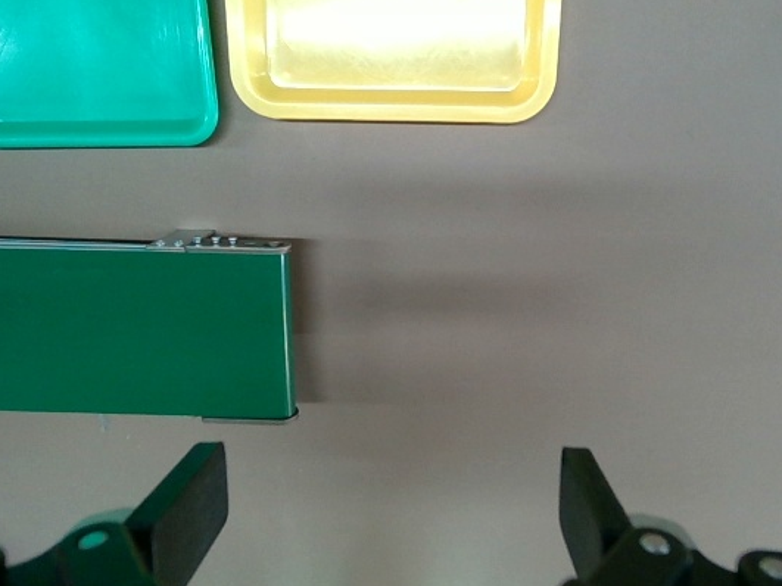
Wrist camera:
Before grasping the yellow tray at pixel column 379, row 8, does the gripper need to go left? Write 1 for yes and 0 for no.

1

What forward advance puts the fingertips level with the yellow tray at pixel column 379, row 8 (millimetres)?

The yellow tray at pixel column 379, row 8: 335 millimetres.

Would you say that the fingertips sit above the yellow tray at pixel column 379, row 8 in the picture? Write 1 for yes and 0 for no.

0.

